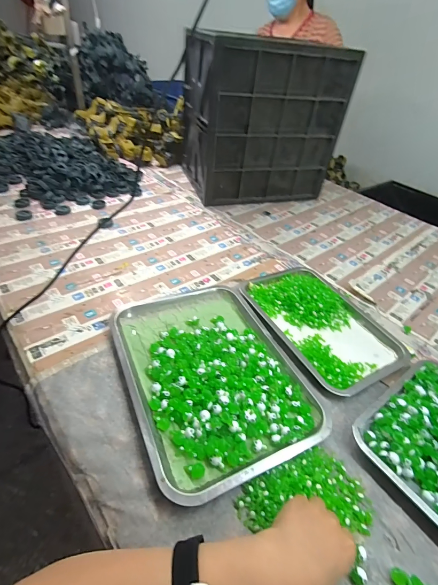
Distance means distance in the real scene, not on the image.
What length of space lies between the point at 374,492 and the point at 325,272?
488 millimetres

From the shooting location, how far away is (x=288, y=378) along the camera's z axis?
50.0cm

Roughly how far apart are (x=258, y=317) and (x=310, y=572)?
38.8 cm

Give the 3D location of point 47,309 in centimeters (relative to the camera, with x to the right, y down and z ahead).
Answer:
(-31.8, 3.2, 57.1)

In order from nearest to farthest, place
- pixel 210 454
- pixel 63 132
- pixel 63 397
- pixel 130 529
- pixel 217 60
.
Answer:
1. pixel 130 529
2. pixel 210 454
3. pixel 63 397
4. pixel 217 60
5. pixel 63 132

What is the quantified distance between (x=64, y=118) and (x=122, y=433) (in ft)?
4.770

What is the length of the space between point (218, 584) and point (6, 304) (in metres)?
0.557

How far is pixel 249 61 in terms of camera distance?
0.759 meters

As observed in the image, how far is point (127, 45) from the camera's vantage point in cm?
163.4

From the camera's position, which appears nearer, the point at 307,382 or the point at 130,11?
the point at 307,382

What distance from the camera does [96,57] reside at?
1438 mm

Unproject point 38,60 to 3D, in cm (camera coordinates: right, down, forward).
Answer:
(-107.7, -137.9, 182.9)

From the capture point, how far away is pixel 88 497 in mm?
360

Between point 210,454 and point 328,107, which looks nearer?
point 210,454

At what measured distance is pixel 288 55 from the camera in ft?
2.546

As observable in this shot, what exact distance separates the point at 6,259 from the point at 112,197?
1.288ft

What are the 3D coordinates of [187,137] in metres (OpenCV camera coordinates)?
(-0.108, -0.536, 1.064)

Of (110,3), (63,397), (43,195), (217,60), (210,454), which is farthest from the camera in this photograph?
(110,3)

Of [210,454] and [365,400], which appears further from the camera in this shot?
[365,400]

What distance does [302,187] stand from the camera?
1030 mm

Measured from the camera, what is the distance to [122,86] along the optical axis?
1468 millimetres

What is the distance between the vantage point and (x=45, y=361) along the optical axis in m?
0.485

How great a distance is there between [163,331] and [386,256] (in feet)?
2.154
